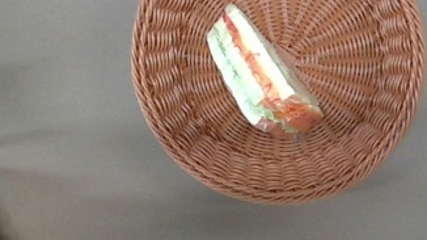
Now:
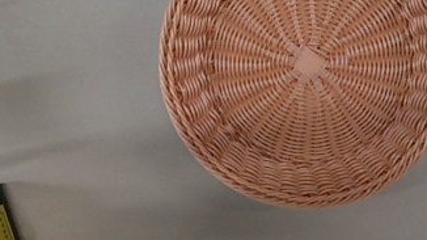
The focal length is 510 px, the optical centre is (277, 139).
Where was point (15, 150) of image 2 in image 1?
out of view
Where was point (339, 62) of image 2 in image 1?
[310, 61]
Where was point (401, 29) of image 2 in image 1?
[372, 31]
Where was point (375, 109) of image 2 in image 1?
[344, 108]
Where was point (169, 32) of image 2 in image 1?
[142, 25]
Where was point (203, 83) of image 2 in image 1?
[176, 76]
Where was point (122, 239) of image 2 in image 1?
[94, 227]
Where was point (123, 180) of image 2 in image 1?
[97, 169]
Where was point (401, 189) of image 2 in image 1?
[369, 188]
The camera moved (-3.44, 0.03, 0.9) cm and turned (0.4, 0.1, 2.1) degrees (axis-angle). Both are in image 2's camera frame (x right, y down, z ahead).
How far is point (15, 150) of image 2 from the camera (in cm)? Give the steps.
Match in image 1: out of view, so can't triangulate
Estimated depth ~ 58.4 cm
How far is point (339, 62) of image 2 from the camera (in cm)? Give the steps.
Match in image 1: (310, 61)
Lens distortion: small
Corrected for the turn = (310, 61) rotated by (-0.4, -0.1, -2.1) degrees = (306, 64)
Shift in x = 306 - 339 = -33 px
Pixels from centre = 306 - 277 = 29 px
Depth = (focal length * move right - pixels from centre * move ahead) / shift = (510 * (-3.44) - 29 * 0.9) / (-33) = (-1754.4 - 26.1) / (-33) = -1780.5 / (-33) = 54.0 cm
